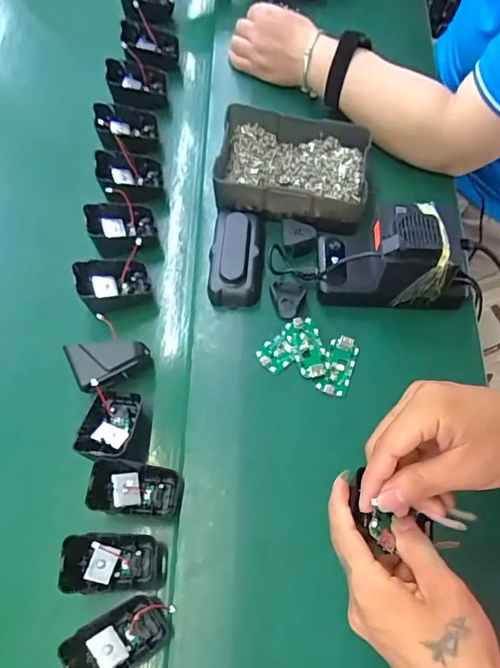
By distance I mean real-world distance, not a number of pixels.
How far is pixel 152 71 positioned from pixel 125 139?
124mm

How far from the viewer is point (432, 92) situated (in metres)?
0.558

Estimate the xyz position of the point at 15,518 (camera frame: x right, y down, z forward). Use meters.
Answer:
(-0.234, 0.191, 0.468)

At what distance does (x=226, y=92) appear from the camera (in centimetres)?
65.5

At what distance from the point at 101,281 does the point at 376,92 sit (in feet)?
1.225

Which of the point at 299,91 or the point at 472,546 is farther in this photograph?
the point at 299,91

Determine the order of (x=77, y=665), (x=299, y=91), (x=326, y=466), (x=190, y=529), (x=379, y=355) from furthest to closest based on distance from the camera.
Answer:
(x=299, y=91) > (x=379, y=355) > (x=326, y=466) > (x=190, y=529) > (x=77, y=665)

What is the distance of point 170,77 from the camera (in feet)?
2.207

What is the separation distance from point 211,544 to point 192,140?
0.469m

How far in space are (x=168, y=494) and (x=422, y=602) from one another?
0.237 m

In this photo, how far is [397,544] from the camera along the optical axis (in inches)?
10.23

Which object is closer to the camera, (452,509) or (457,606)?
(457,606)

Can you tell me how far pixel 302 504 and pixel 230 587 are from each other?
0.099m

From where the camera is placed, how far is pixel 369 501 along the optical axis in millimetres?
265

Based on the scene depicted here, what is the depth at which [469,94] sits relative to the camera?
529 mm

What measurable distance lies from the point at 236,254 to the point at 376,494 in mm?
297

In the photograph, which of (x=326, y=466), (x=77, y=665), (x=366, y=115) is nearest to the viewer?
(x=77, y=665)

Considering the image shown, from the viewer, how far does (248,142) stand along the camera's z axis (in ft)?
1.911

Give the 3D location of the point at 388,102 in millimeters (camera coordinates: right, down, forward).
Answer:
(164, -250, 575)

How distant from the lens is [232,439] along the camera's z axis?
42.2cm

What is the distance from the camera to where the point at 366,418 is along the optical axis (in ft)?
1.408

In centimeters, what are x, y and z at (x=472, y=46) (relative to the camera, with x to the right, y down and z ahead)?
(26.9, -32.5, 59.9)

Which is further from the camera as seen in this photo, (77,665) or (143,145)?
(143,145)
